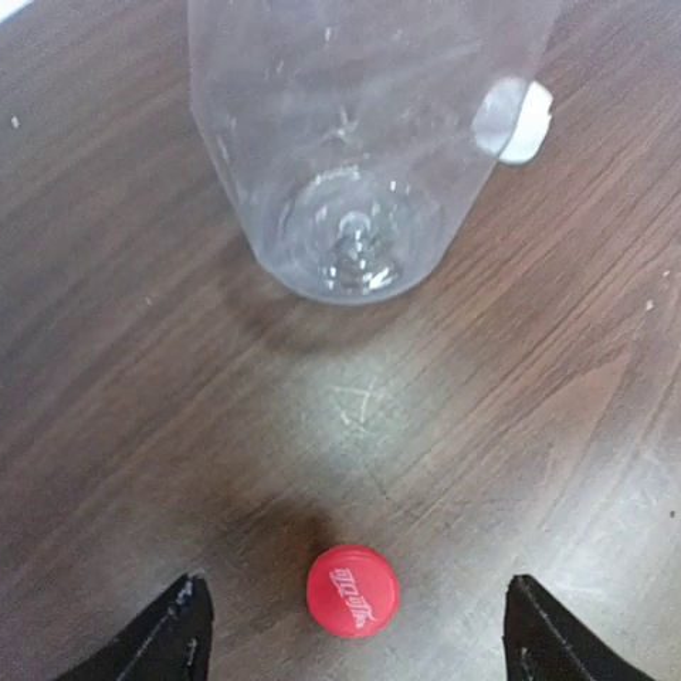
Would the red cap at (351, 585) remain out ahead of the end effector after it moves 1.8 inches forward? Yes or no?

No

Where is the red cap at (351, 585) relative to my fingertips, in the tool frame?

Left 0.1 inches, down 1.4 inches, forward 1.3 inches

